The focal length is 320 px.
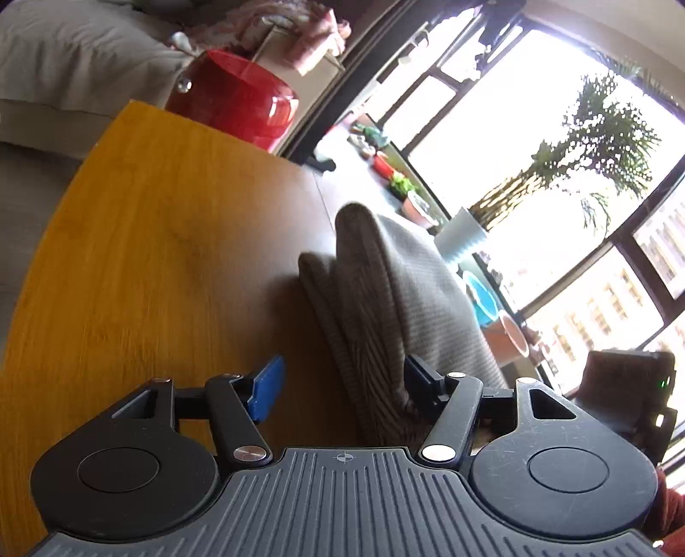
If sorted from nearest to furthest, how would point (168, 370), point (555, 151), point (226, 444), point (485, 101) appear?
point (226, 444) → point (168, 370) → point (555, 151) → point (485, 101)

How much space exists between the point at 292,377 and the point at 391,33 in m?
1.455

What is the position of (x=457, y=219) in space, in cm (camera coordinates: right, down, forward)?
(75.4, -42.1, 199.0)

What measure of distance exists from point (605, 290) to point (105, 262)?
227.7 cm

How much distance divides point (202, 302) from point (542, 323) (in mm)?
2210

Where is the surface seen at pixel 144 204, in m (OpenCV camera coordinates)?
(-0.146, -0.058, 0.198)

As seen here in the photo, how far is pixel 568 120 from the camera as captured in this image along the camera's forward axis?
1.591 meters

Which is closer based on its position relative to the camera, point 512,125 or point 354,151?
point 512,125

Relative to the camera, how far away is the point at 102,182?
7.10 inches

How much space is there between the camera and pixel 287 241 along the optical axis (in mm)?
288

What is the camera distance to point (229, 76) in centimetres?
43.5

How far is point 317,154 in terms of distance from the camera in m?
1.852

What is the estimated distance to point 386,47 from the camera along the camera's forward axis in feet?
3.737

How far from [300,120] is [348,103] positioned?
2.253 feet

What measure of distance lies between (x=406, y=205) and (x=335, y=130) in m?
1.140

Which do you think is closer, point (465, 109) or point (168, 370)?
point (168, 370)

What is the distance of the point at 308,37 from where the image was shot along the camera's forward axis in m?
0.637

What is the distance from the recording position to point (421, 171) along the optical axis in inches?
115.39

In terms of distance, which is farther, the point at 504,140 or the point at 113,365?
the point at 504,140

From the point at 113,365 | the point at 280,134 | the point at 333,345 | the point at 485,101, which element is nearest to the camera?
the point at 113,365

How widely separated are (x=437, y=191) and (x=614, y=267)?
170.9 cm

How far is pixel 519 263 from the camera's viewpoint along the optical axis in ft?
6.642

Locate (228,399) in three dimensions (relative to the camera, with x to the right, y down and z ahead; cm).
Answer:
(-3.3, 3.4, 8.5)
